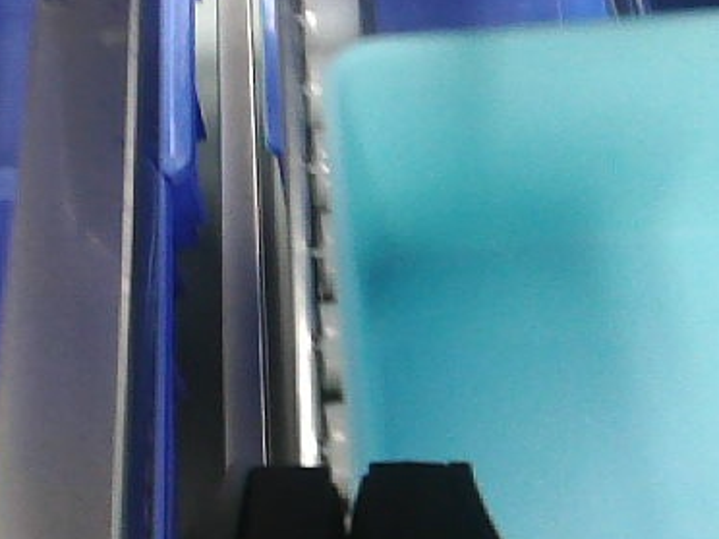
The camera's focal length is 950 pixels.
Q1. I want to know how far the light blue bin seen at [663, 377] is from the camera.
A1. 11.5 in

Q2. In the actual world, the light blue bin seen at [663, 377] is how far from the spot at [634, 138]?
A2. 2.9 in

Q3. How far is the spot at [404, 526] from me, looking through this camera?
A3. 4.0 in

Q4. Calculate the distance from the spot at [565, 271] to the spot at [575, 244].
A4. 0.4 in

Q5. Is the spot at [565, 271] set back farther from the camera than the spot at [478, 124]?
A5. yep

